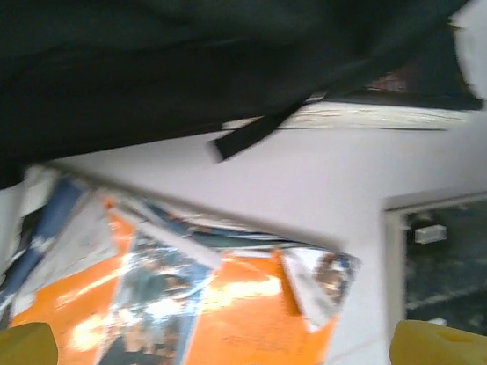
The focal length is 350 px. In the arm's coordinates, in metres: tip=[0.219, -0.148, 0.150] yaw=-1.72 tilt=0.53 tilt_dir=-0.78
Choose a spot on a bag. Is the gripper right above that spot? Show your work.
Bag: pixel (42, 81)
Going straight down, the gripper lands at: (157, 264)
Error right in the image ≈ -0.051 m
Error up in the image ≈ 0.081 m
Image right, in the arm's axes = (cos(yaw), sin(yaw)) = (cos(-1.72), sin(-1.72)) = (-0.149, -0.989)
Image up, in the arm's axes = (-sin(yaw), cos(yaw)) = (0.989, -0.149)
Move = error right · image right + error up · image up = -0.051 · (-0.149, -0.989) + 0.081 · (0.989, -0.149) = (0.088, 0.038) m
Goal = tip + move = (0.219, -0.148) + (0.088, 0.038) = (0.307, -0.110) m
Length of the move = √(0.088² + 0.038²) = 0.096 m
Lined up (within 0.02 m)? 0.096 ≥ 0.02, so no
